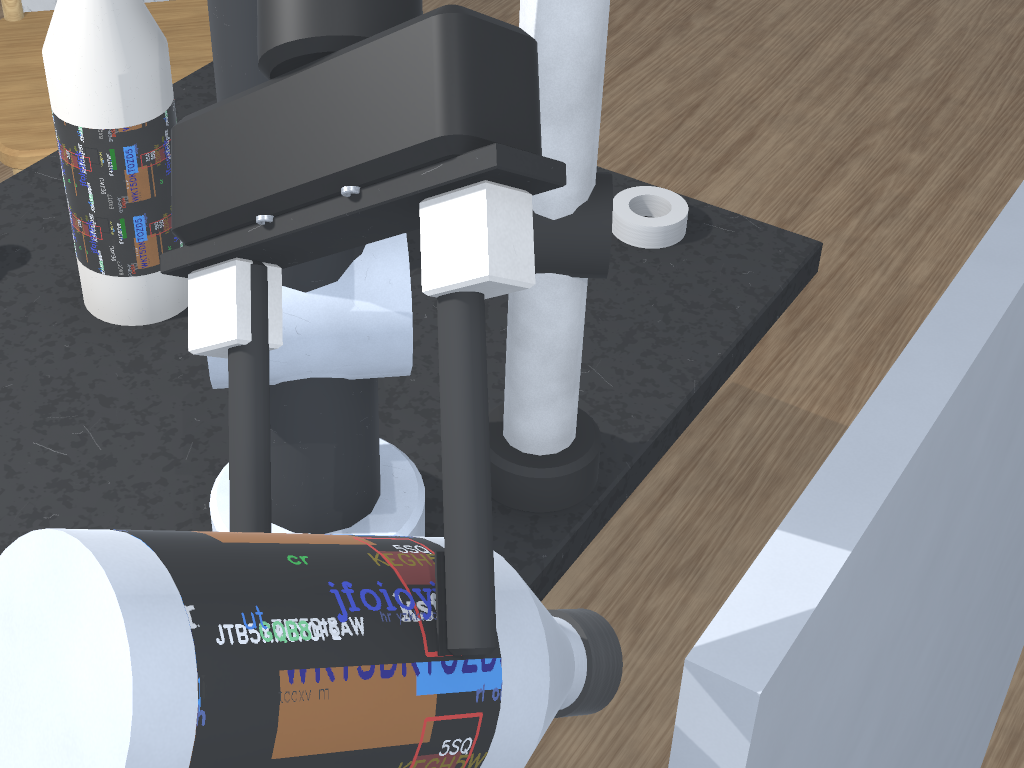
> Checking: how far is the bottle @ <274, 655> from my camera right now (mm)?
325 mm.
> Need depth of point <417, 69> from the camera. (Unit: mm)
362 mm.
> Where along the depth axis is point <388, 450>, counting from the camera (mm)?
904 mm.
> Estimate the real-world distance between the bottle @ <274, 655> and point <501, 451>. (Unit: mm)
584 mm.
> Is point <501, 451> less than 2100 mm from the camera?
Yes.
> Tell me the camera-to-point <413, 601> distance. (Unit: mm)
360 mm.
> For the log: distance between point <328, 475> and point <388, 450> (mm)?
85 mm.
